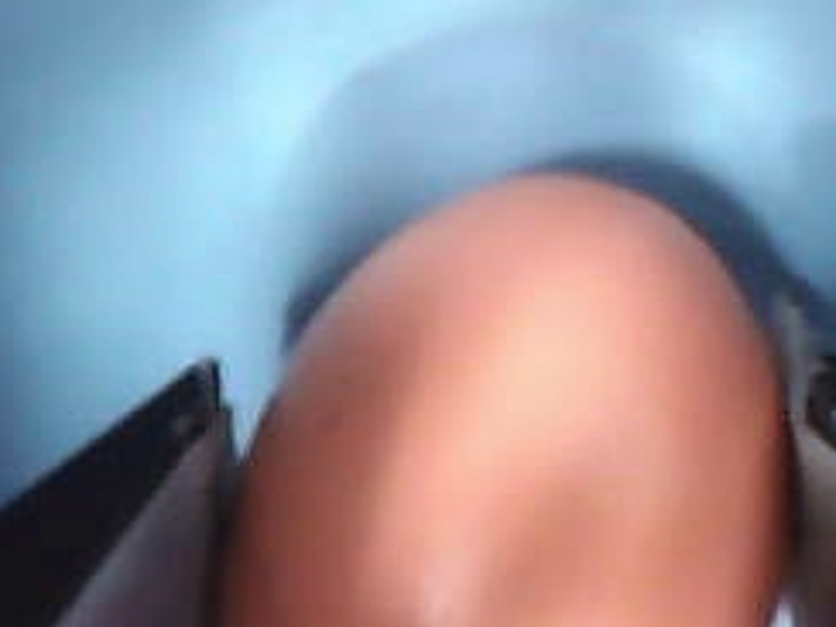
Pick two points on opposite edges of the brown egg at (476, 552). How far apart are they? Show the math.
Real size ≈ 4.0 cm
Opposite edges: (237, 505), (768, 611)
Size in the image = √((768 − 237)² + (611 − 505)²) = 541 px
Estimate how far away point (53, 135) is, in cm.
11.2
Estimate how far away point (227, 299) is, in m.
0.135
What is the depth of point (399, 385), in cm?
11.2
